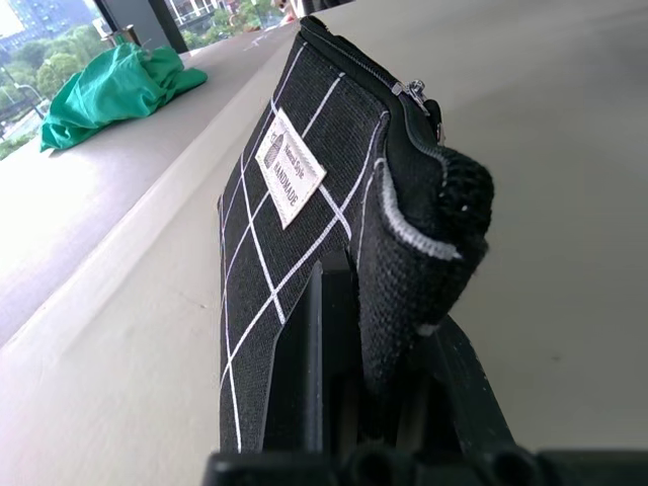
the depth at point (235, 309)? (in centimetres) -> It's about 16.4 cm away.
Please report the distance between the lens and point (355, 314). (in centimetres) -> Roughly 6.9 cm from the viewpoint.
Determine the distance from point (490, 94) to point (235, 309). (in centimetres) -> Estimated: 22.1 cm.
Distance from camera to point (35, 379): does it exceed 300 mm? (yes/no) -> No
